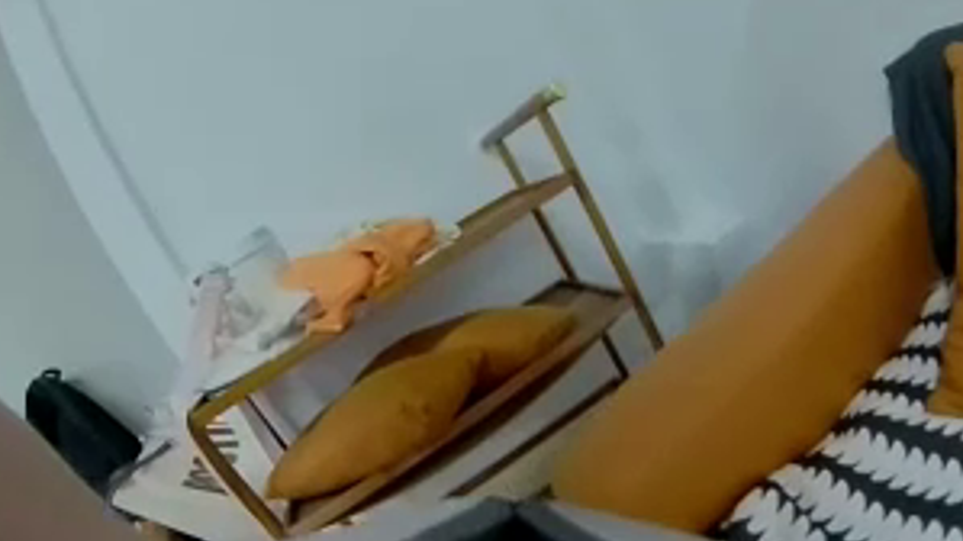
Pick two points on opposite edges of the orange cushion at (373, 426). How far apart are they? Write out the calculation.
Actual size ≈ 12.7 cm
Opposite edges: (355, 384), (392, 466)
Apparent size = sqrt((392 - 355)^2 + (466 - 384)^2) = 90 px
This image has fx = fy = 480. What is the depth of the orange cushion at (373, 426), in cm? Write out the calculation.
Distance = focal length * actual size / apparent size = 480 * 12.7 / 90 = 67.7 cm
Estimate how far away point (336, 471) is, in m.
0.641
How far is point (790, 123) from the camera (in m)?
0.764
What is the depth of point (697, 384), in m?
0.380
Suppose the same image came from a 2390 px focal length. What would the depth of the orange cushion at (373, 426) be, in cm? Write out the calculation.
Distance = focal length * actual size / apparent size = 2390 * 12.7 / 90 = 337.3 cm
